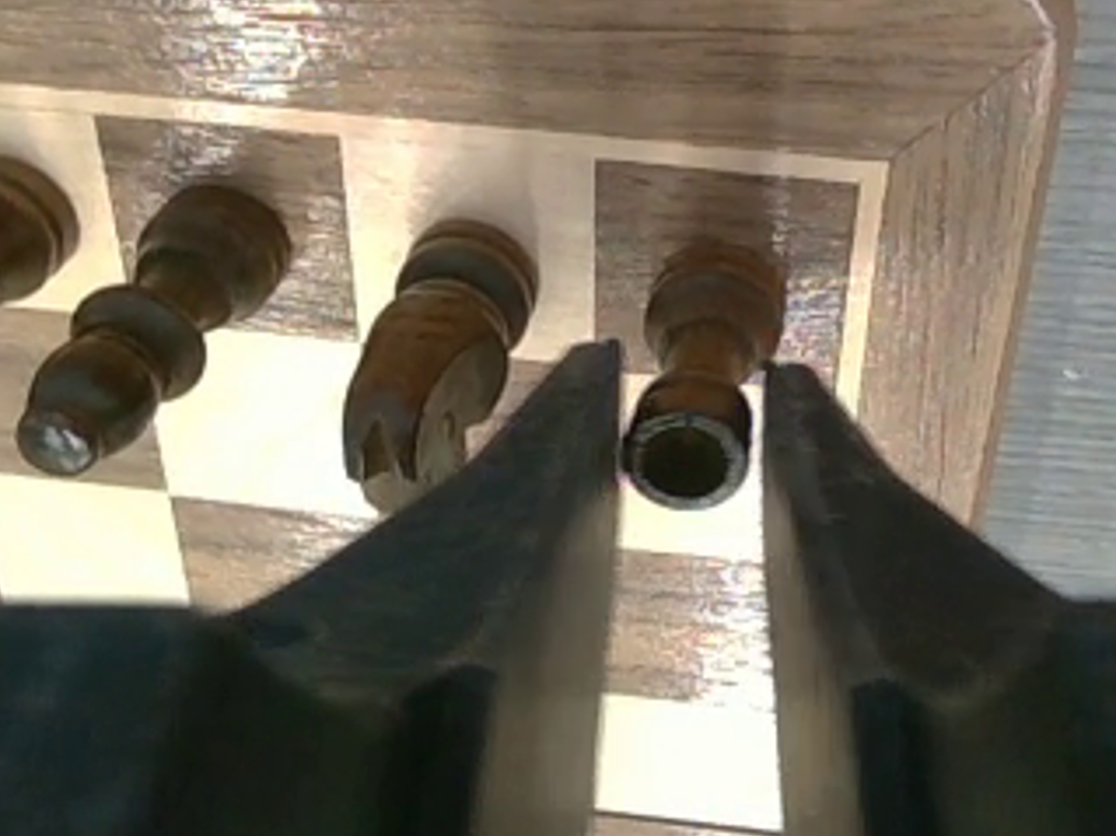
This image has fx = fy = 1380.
> If the board square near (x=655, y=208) is to end up where the dark pawn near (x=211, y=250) is now, must it go right or left in the camera view?
left
> Does dragging the dark pawn leftward take it away from the middle of the image?
yes
